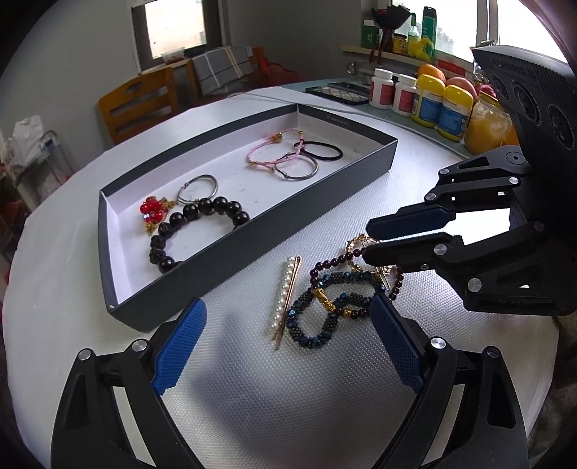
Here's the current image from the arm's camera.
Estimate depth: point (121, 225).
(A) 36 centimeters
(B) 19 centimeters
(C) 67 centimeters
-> B
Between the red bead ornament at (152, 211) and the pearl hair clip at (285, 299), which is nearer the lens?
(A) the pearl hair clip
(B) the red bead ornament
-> A
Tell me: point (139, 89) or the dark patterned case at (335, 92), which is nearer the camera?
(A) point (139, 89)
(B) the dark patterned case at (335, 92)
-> B
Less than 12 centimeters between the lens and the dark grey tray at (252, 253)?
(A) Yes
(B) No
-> B
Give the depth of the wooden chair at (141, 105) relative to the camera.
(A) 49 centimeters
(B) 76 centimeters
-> B
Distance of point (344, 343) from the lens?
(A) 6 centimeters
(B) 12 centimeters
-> B
